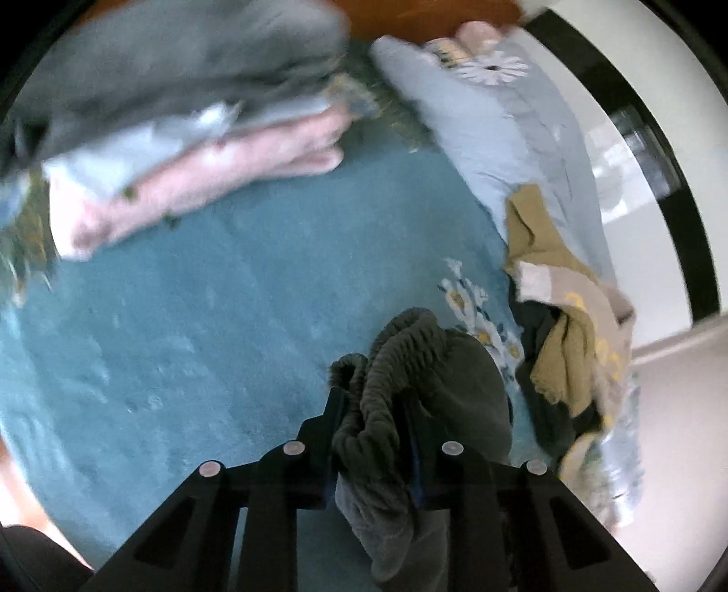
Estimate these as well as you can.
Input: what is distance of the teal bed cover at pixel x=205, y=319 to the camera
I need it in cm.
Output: 18.4 cm.
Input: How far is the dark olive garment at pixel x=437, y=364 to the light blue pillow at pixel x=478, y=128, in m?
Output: 0.486 m.
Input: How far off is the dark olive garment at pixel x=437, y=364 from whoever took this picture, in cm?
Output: 12.7 cm.
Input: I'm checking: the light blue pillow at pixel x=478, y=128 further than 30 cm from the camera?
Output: Yep.
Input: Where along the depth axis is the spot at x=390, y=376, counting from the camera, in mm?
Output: 114 mm.
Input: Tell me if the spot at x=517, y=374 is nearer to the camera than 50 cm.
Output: Yep.
